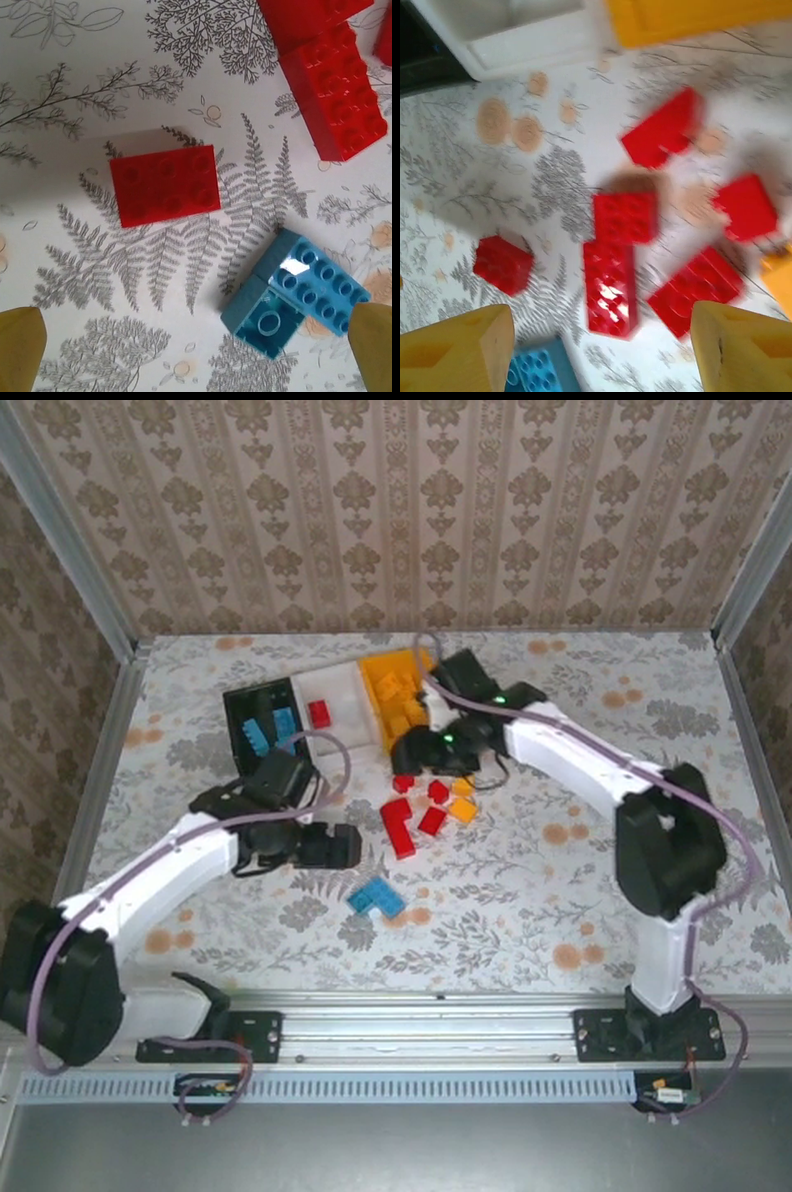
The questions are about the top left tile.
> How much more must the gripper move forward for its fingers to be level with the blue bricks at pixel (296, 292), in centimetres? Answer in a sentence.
The approach-axis offset between the TCP and the blue bricks at pixel (296, 292) is 6.7 cm.
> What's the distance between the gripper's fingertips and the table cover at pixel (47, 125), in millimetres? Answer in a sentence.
Measured at the fingertips, my distance to the table cover at pixel (47, 125) is 112 mm.
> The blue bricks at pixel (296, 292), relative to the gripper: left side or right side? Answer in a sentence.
In the photo, the blue bricks at pixel (296, 292) is found to the right of the gripper.
